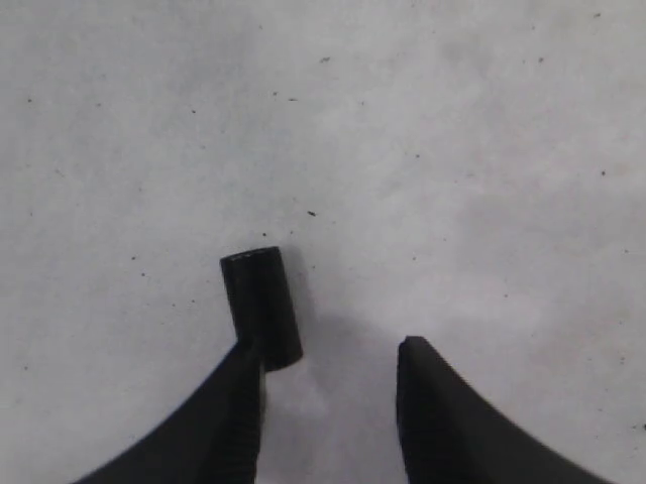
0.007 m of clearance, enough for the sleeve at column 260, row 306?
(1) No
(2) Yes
(1) No
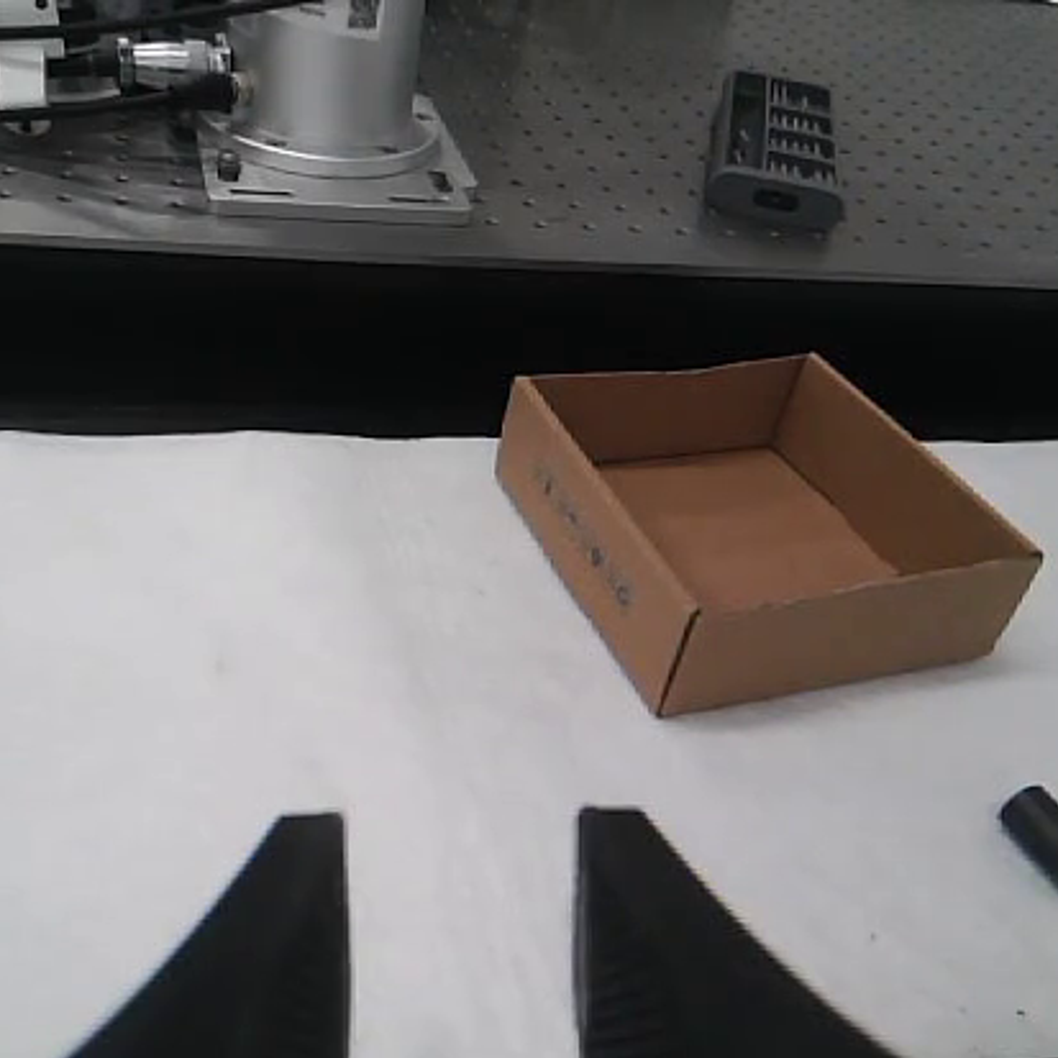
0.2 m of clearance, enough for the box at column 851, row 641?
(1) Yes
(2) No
(1) Yes
